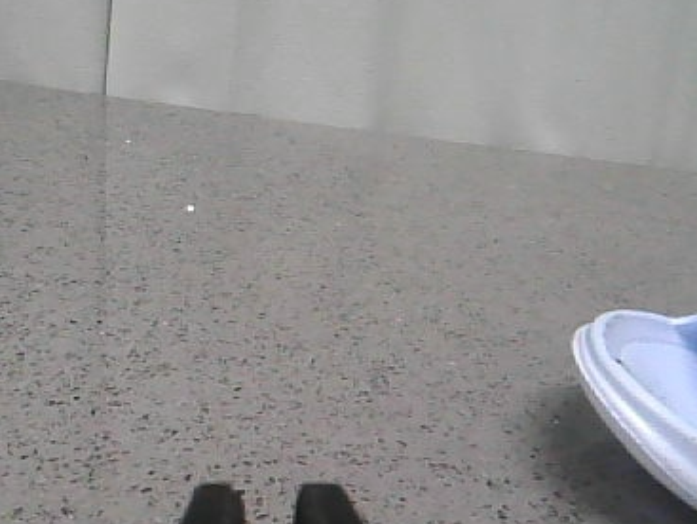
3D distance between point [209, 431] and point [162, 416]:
16 millimetres
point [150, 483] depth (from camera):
252 millimetres
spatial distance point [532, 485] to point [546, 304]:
136 millimetres
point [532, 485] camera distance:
280 millimetres
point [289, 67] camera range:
613 millimetres
